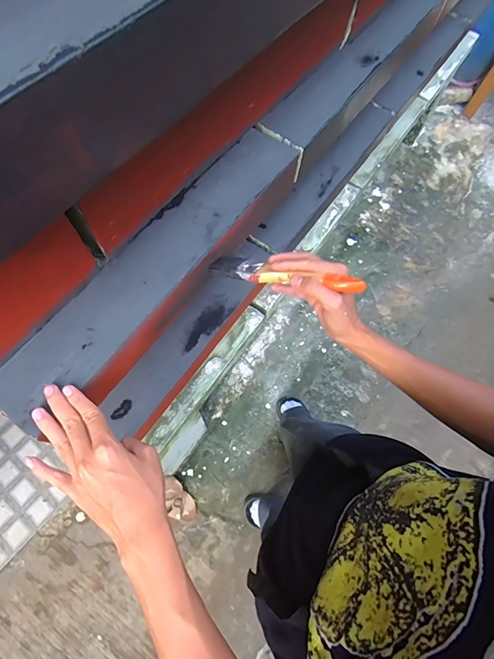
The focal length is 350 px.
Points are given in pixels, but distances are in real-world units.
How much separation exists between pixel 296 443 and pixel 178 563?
492mm

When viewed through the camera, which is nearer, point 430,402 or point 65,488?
point 65,488

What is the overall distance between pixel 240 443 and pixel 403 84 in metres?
1.353

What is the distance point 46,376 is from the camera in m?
0.395

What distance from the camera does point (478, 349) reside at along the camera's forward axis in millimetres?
1744

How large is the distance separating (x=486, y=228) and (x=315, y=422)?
6.464 feet

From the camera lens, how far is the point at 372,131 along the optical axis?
981 millimetres

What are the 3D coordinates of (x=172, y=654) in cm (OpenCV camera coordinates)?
(-6.5, 28.3, 30.5)

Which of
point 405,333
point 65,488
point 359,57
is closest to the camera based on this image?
point 65,488

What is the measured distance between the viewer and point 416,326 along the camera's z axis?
1750 millimetres

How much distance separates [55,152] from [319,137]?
84.0 cm

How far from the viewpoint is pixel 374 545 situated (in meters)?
0.319

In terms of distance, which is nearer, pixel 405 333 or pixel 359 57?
pixel 359 57

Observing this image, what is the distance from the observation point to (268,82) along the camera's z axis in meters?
0.518

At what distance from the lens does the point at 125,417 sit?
65.2cm

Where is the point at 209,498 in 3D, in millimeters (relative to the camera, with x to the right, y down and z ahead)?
(-148, 659, 1366)

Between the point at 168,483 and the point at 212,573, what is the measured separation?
0.358 metres

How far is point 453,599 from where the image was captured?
236 millimetres

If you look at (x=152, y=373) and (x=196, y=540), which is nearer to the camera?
(x=152, y=373)

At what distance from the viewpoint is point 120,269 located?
1.477ft

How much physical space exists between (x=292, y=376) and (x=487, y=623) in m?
1.360

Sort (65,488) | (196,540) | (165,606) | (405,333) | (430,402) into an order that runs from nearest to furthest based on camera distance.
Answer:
(165,606) → (65,488) → (430,402) → (196,540) → (405,333)

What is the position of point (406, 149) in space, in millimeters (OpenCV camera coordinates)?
(996, -1122, 2184)
